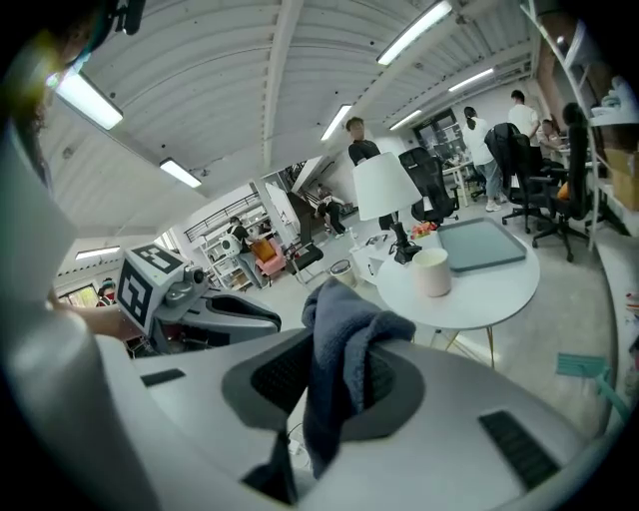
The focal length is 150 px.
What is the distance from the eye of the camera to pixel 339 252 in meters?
2.98

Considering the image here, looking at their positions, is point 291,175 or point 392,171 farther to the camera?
point 291,175

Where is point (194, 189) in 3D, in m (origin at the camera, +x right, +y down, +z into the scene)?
(-2.887, -1.438, 2.604)

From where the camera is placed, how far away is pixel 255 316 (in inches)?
5.81

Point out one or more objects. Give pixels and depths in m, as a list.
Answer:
- grey-blue cloth (343,339): 0.077 m

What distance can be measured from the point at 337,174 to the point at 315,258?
3.95 m

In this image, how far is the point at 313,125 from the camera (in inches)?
107.79

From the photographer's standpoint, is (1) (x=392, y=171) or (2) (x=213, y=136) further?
(2) (x=213, y=136)

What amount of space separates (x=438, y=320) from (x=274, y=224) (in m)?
3.89

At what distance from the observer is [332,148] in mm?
4110

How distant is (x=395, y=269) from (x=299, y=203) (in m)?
4.82

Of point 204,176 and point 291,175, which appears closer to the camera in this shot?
point 204,176

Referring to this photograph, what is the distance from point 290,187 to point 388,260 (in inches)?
200.12

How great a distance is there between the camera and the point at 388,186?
377 mm

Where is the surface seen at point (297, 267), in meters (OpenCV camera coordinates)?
(-0.316, 0.173, 1.772)

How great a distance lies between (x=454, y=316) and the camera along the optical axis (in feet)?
0.74

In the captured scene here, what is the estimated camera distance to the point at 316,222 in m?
4.25

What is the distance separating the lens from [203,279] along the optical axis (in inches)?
6.54
